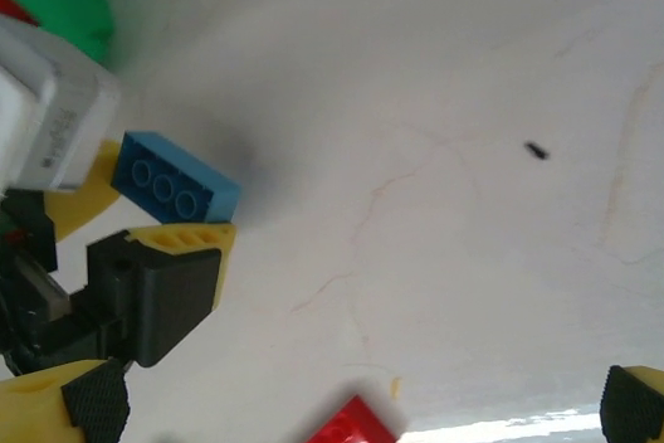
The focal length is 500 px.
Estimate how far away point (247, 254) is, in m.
0.281
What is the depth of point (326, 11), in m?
0.247
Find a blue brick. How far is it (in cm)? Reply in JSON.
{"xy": [156, 175], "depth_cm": 23.2}
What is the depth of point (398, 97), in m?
0.236
